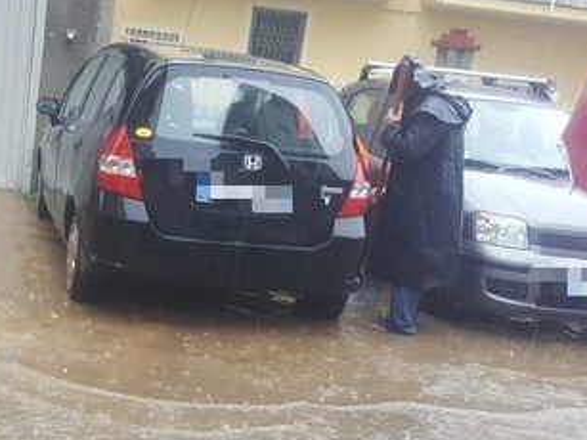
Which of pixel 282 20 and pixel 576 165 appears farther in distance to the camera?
pixel 282 20

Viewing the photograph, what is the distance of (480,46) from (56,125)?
47.3ft

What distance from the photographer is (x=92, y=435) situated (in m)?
4.56

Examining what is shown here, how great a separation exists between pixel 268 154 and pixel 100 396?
181cm

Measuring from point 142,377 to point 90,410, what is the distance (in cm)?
60

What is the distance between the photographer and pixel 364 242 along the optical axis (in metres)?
6.43

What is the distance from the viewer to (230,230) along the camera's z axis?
19.9 ft

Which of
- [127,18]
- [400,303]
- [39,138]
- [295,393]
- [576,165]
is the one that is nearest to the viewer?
[576,165]

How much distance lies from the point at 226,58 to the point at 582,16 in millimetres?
15461

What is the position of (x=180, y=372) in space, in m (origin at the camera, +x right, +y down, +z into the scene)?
(-0.61, 0.83, 5.61)

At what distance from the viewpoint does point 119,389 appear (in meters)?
5.19

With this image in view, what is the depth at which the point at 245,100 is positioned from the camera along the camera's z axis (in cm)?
628

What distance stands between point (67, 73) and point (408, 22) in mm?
11743

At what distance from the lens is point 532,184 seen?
756 cm

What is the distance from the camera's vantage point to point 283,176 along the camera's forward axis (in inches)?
241

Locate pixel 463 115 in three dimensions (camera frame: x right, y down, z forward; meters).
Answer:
(1.06, -0.65, 6.78)

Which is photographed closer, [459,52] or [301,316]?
[301,316]

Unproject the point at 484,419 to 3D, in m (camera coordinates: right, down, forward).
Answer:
(1.00, 1.05, 5.57)

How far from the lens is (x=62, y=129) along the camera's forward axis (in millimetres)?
7766

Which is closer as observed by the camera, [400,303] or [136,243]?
[136,243]

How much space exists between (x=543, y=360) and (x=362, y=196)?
1707 mm

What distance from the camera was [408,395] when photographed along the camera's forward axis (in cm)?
580

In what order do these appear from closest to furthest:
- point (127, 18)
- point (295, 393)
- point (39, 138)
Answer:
1. point (295, 393)
2. point (39, 138)
3. point (127, 18)
